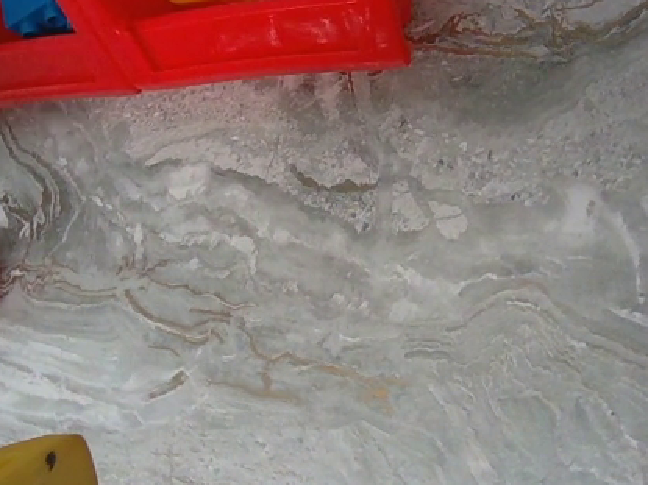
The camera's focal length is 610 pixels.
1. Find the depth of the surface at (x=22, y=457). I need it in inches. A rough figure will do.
3 inches
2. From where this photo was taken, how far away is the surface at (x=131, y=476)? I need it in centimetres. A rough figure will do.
29 centimetres
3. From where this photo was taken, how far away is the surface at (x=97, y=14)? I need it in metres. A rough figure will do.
0.23 metres
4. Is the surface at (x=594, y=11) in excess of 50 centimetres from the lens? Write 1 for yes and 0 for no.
0
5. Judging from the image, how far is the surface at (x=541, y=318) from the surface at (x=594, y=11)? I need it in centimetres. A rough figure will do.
11 centimetres
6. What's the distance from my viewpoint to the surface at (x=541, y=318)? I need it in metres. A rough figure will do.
0.20 metres
